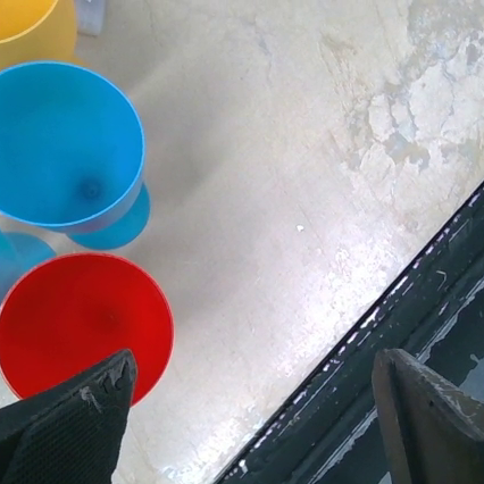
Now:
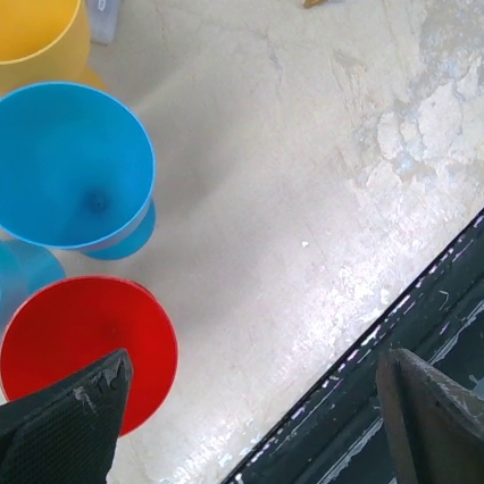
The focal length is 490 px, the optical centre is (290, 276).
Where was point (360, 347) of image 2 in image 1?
[360, 329]
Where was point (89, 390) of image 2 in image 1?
on the gripper
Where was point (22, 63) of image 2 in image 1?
[8, 43]
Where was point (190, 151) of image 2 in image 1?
[182, 139]
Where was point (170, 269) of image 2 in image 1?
[167, 257]
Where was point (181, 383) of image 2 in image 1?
[181, 369]
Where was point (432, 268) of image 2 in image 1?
[428, 249]
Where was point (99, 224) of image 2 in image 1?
[93, 211]
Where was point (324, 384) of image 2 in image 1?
[325, 368]
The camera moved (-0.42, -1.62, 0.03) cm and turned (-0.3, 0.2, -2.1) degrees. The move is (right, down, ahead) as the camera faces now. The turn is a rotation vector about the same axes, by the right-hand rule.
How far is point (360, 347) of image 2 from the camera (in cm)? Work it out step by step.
Same point in image 1: (360, 329)
Lens distortion: small
Without the rotation = (360, 329) rotated by (0.3, -0.2, 2.1) degrees = (356, 329)
Shift in y = 329 - 347 = -18 px
Pixels from centre = 329 - 276 = 53 px
Depth = (focal length * move down - pixels from centre * move ahead) / shift = (490 * (-1.62) - 53 * 0.03) / (-18) = (-793.8 - 1.59) / (-18) = -795.39 / (-18) = 44.2 cm
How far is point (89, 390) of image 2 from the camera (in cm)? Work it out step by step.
Same point in image 1: it moves with the camera, so can't triangulate
Depth by eye: about 11.6 cm
